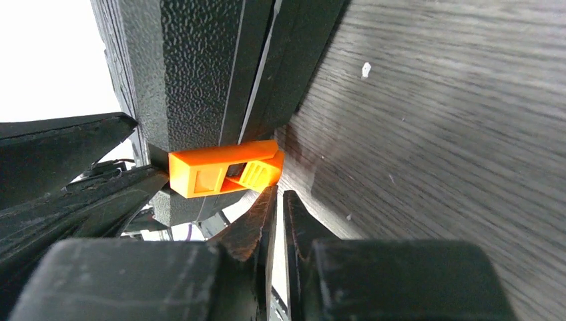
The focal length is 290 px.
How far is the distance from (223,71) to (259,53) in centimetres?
1.2

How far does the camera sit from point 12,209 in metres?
0.097

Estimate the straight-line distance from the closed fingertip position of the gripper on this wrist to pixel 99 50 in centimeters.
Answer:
61.3

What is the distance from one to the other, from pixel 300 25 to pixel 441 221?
0.073 metres

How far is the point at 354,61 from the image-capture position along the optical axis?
3.94 inches

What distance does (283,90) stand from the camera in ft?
0.358

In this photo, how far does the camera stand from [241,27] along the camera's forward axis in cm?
7.6

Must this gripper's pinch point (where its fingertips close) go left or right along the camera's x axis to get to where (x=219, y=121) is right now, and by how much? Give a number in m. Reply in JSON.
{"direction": "left", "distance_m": 0.021}

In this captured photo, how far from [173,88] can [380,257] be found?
0.075 meters

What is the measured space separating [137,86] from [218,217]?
0.258 m

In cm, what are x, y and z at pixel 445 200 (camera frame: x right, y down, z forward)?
(4.8, 1.1, 8.5)

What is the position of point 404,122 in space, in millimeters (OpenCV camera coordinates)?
(37, -12, 90)

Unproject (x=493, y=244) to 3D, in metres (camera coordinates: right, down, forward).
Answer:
(0.056, 0.022, 0.076)

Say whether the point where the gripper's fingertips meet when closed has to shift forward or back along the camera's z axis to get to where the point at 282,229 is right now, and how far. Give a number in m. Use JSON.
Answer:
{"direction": "forward", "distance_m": 0.044}

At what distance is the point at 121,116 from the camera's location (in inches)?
5.47

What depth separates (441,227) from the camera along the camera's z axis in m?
0.088

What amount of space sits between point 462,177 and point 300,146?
7.8cm

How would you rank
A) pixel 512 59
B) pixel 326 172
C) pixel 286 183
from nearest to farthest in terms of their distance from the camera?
1. pixel 512 59
2. pixel 326 172
3. pixel 286 183

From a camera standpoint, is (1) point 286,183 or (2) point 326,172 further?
(1) point 286,183

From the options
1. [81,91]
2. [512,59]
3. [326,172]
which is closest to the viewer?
[512,59]

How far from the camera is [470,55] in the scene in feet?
0.227

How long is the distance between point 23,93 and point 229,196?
1.971 feet

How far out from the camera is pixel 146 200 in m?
0.138

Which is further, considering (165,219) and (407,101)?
(165,219)

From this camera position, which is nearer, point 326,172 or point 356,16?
point 356,16

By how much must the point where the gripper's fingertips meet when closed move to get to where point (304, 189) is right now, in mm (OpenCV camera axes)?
(14, -2, 2)

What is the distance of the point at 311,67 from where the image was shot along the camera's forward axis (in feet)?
0.356
